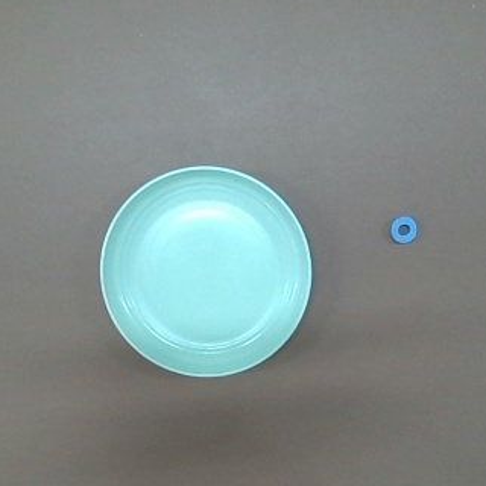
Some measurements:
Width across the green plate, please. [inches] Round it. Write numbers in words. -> Eight inches
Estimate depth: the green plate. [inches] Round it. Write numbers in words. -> Twenty-three inches
